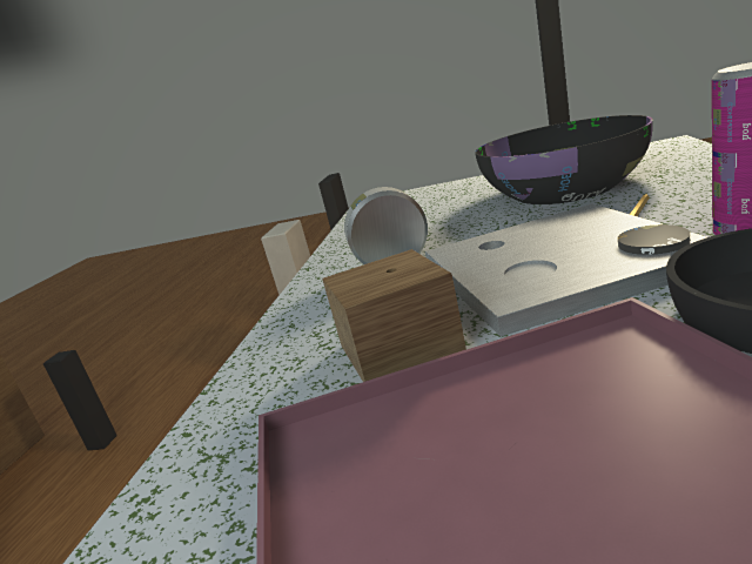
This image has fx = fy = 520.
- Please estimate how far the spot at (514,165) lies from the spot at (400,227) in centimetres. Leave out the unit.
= 17.4
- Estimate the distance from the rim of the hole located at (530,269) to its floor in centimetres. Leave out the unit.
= 0.3
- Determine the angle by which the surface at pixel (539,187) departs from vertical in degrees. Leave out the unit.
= 35
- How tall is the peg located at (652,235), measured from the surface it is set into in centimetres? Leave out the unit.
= 0.6
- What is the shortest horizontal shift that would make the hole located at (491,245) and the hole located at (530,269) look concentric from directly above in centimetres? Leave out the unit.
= 8.4
